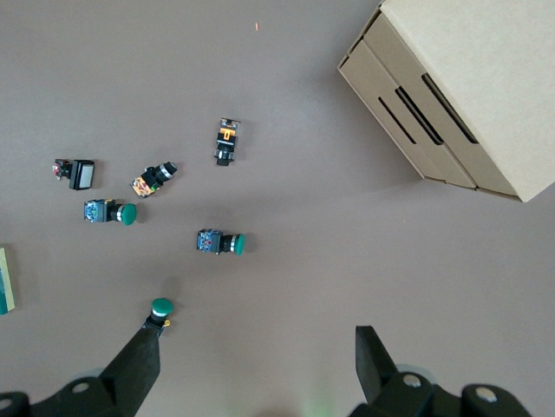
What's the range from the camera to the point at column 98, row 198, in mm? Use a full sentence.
Looking through the camera, the point at column 98, row 198 is about 594 mm away.

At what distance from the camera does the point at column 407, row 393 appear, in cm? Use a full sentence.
Along the camera's viewing axis, the point at column 407, row 393 is 9.8 cm out.

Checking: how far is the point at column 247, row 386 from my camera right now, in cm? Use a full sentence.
The point at column 247, row 386 appears at a camera distance of 66.5 cm.

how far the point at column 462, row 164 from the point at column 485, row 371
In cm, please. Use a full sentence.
The distance of the point at column 462, row 164 from the point at column 485, row 371 is about 48.5 cm.

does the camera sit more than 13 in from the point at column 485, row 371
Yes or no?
Yes

